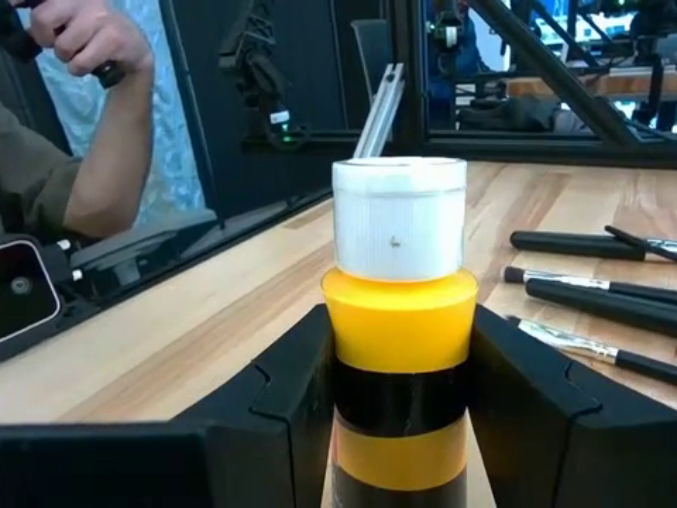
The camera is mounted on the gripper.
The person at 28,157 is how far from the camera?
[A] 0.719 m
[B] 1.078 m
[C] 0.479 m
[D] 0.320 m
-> [A] 0.719 m
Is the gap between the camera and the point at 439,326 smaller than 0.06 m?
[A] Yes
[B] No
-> [B] No
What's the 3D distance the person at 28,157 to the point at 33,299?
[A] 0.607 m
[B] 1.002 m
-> [A] 0.607 m
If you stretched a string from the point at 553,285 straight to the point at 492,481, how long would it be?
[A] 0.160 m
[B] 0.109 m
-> [A] 0.160 m
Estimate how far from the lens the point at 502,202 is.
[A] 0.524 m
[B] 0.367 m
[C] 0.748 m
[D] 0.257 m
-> [B] 0.367 m
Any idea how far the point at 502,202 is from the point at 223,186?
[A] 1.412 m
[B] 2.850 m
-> [B] 2.850 m
